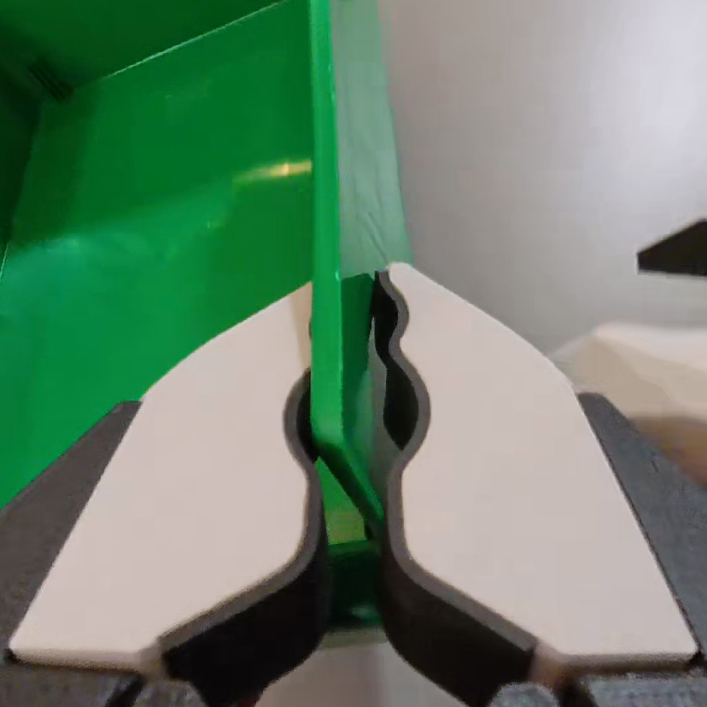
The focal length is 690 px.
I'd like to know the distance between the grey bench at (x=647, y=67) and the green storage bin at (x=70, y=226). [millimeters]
259
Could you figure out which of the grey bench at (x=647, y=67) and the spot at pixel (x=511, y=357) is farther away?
grey bench at (x=647, y=67)
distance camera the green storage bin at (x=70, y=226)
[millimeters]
289
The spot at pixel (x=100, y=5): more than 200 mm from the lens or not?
Yes
